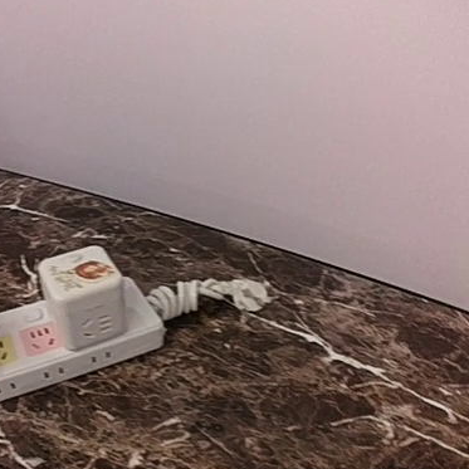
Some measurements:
Width of the white cube greater than 3 cm?
a: Yes b: No
a
How far away does the white cube sit from the point where this was shot?
a: 7.9 cm b: 62.0 cm c: 15.6 cm d: 31.1 cm
d
